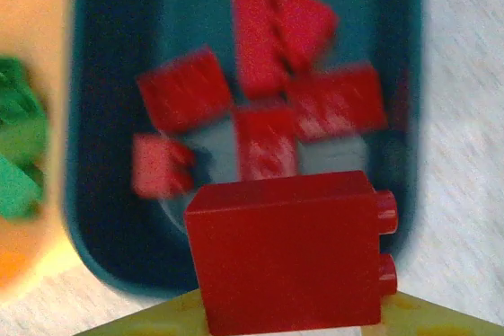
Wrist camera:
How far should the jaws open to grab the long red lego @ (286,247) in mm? 37 mm
